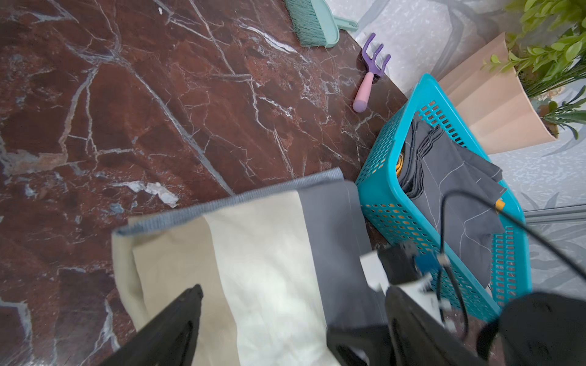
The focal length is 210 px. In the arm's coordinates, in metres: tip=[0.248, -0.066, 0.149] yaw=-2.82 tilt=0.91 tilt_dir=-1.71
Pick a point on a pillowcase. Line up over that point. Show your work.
Pillowcase: pixel (259, 254)
Going straight down, the gripper lands at: (226, 274)
Error right in the image ≈ 0.034 m
Error up in the image ≈ 0.018 m
Image right, in the arm's axes = (cos(yaw), sin(yaw)) = (cos(-2.82), sin(-2.82)) = (-0.949, -0.316)
Image up, in the arm's axes = (-sin(yaw), cos(yaw)) = (0.316, -0.949)
Move = error right × image right + error up × image up = 0.034 × (-0.949, -0.316) + 0.018 × (0.316, -0.949) = (-0.027, -0.028) m
Goal = tip + move = (0.248, -0.066) + (-0.027, -0.028) = (0.221, -0.094) m
Distance to move = √((-0.027)² + (-0.028)²) = 0.039 m
Lined up to begin with (within 0.02 m)? 0.039 ≥ 0.02, so no
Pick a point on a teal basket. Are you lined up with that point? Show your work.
Teal basket: pixel (380, 177)
Going straight down, the gripper lands at: (226, 274)
Error right in the image ≈ 0.160 m
Error up in the image ≈ 0.102 m
Image right, in the arm's axes = (cos(yaw), sin(yaw)) = (cos(-2.82), sin(-2.82)) = (-0.949, -0.316)
Image up, in the arm's axes = (-sin(yaw), cos(yaw)) = (0.316, -0.949)
Move = error right × image right + error up × image up = 0.160 × (-0.949, -0.316) + 0.102 × (0.316, -0.949) = (-0.120, -0.147) m
Goal = tip + move = (0.248, -0.066) + (-0.120, -0.147) = (0.128, -0.213) m
Distance to move = √((-0.120)² + (-0.147)²) = 0.190 m
Lined up (within 0.02 m)? 0.190 ≥ 0.02, so no
